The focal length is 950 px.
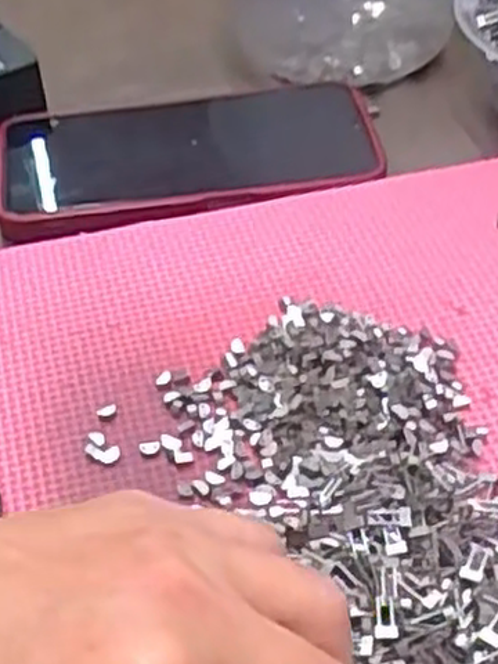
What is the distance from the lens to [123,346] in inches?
13.52

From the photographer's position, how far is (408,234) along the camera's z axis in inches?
15.14

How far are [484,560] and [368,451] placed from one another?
5.1cm

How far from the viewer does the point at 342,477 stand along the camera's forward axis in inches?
11.49

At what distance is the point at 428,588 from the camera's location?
26.2cm

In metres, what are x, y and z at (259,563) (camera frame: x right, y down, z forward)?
(0.002, 0.052, 0.209)

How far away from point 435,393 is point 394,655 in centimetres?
9.8

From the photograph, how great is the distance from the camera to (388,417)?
309mm

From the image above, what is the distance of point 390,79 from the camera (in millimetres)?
489

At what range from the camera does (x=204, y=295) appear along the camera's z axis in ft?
1.189

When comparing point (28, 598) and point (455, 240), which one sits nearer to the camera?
point (28, 598)

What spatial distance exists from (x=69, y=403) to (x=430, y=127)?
0.252m

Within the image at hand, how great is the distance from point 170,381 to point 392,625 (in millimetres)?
116

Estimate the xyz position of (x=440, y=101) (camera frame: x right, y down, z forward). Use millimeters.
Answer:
(93, -111, 493)

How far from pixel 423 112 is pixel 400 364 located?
0.205 metres

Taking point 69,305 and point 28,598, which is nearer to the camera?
point 28,598

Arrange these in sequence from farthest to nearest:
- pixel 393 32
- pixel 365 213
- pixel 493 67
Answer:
pixel 393 32
pixel 493 67
pixel 365 213

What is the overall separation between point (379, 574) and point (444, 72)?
309 millimetres

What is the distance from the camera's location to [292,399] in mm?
318

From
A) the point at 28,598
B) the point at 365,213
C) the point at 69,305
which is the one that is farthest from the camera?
the point at 365,213

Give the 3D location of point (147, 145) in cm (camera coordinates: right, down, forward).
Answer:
(-4.7, -8.3, 44.7)

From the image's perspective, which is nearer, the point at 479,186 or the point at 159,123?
the point at 479,186

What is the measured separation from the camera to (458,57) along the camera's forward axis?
0.499m
